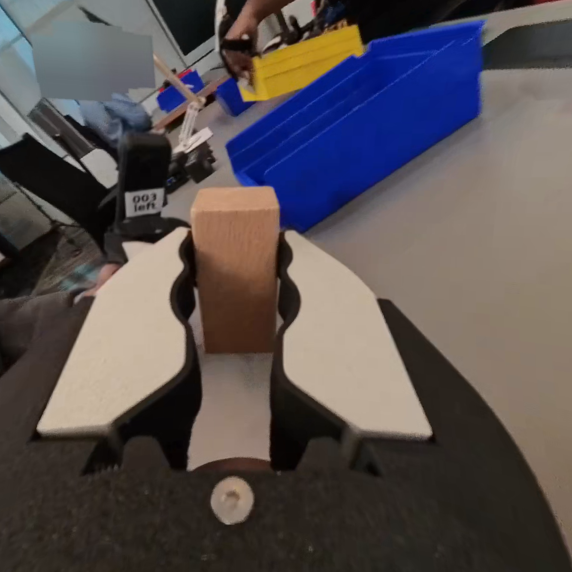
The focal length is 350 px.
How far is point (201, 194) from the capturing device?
0.122m

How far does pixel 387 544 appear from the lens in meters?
0.050

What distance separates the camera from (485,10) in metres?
1.199

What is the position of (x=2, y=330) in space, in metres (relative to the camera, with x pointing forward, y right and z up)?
(0.384, -0.353, -0.054)

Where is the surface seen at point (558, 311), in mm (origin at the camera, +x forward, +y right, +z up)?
(254, 171, -13)

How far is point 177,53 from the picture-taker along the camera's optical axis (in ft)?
13.578

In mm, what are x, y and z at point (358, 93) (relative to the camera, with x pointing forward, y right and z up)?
(568, 112, 320)

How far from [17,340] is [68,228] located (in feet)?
15.055

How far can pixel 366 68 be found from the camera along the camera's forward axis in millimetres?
554

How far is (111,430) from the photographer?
6.0 cm

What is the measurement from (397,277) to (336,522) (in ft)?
0.975

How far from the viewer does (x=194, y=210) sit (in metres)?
0.111

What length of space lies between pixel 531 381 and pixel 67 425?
0.830ft

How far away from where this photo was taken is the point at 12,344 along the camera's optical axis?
385 mm

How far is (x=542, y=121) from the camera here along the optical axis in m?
0.391
